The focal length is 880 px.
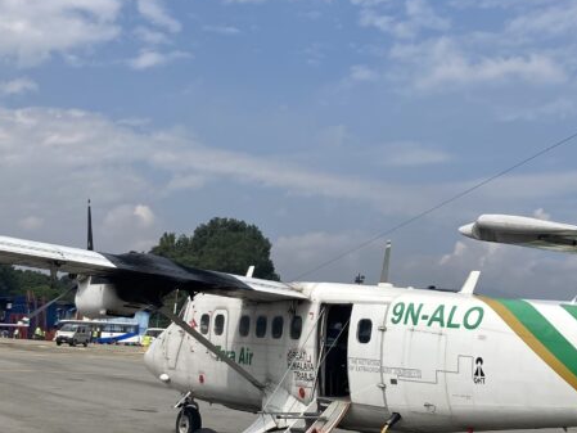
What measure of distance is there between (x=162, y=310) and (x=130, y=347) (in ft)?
210

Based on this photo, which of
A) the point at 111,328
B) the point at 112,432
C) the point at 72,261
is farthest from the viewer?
the point at 111,328

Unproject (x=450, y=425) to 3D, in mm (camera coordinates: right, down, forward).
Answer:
(2156, 2788, 11640)

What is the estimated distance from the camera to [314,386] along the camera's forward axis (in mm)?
13341

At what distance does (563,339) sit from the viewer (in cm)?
1027

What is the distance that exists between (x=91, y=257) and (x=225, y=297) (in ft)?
9.64

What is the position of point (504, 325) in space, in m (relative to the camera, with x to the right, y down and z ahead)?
(2.73, 1.38, 11.01)

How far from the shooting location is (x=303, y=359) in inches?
536

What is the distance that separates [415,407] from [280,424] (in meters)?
2.47

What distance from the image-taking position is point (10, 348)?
182 ft

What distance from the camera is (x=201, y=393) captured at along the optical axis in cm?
1572

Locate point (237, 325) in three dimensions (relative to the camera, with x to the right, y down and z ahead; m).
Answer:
(-0.85, 1.85, 15.07)

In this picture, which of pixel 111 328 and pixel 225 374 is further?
pixel 111 328

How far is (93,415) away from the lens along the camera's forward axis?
21.4 meters

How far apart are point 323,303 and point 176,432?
17.7ft

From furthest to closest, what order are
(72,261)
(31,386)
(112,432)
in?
(31,386), (112,432), (72,261)

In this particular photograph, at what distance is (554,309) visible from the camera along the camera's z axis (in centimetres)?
1082

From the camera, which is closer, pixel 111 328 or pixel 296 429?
pixel 296 429

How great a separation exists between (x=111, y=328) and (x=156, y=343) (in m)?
65.8

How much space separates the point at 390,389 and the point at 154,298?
3.79 metres

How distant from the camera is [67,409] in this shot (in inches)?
885

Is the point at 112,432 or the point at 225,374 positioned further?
the point at 112,432

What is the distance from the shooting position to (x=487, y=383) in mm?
10985
